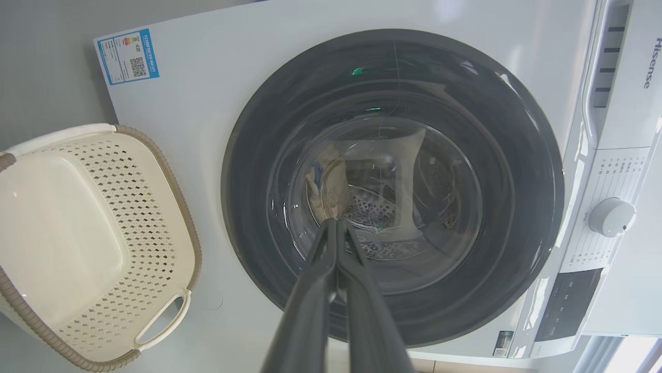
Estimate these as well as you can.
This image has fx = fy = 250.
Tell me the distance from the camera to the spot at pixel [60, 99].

12.7 inches

